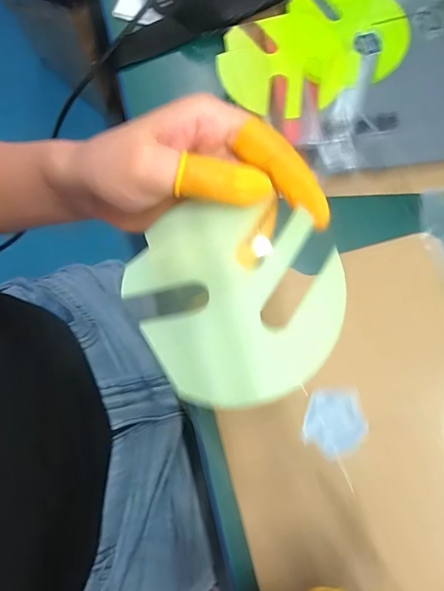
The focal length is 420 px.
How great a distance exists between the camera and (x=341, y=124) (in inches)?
11.62

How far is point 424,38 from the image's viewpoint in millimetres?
304

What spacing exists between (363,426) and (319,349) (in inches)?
1.25

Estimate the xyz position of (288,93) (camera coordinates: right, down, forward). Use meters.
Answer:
(0.050, -0.152, 0.298)

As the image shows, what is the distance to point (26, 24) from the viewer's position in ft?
4.019

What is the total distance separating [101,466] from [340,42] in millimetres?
385

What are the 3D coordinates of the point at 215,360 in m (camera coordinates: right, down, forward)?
(-0.003, 0.027, 0.182)

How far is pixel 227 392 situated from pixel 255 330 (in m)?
0.028

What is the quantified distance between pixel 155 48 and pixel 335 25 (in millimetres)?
149

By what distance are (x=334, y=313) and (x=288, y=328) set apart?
20 millimetres

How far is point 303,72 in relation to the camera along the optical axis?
0.300 meters

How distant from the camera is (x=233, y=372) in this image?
180mm

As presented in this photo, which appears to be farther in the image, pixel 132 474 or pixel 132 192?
pixel 132 474

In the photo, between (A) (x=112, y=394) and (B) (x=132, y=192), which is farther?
(A) (x=112, y=394)

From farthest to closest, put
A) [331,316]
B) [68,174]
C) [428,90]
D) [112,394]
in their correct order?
[112,394] > [428,90] > [68,174] > [331,316]

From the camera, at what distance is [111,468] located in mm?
363

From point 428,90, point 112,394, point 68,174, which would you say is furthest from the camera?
point 112,394

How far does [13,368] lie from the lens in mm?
329

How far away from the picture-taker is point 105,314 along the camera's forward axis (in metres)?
0.444

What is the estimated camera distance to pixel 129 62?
33.3 centimetres

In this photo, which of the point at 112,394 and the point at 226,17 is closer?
the point at 226,17

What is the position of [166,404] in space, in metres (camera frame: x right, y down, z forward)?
(-0.055, 0.106, 0.434)

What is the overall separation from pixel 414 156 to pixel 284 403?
19.9 centimetres
